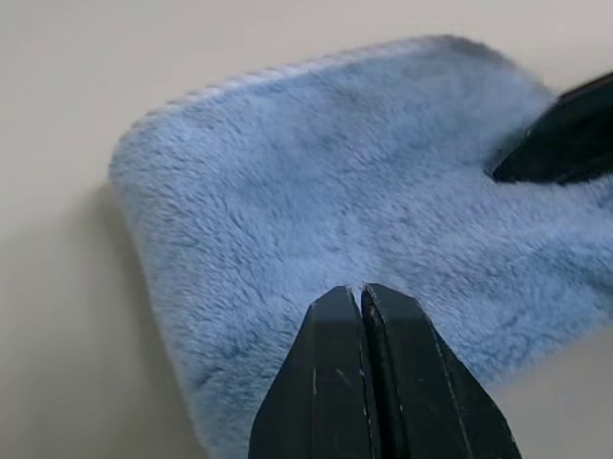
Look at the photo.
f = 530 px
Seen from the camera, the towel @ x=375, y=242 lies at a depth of 15.3 centimetres.
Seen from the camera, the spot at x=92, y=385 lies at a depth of 15.0 centimetres.
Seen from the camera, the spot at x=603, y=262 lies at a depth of 13.8 centimetres.
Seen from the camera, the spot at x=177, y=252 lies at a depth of 14.3 centimetres.
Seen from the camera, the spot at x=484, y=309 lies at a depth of 13.1 centimetres.
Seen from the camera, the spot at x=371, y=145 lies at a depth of 17.6 centimetres.
